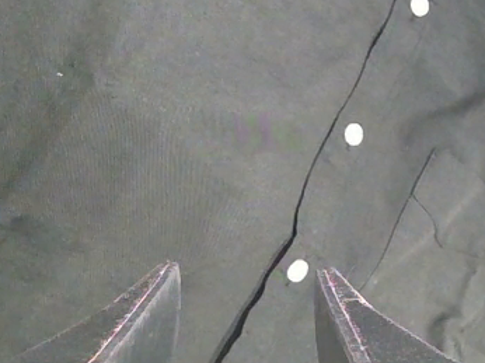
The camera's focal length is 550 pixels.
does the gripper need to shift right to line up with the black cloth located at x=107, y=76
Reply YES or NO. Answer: NO
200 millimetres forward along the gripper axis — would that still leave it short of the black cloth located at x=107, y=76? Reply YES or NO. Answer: NO
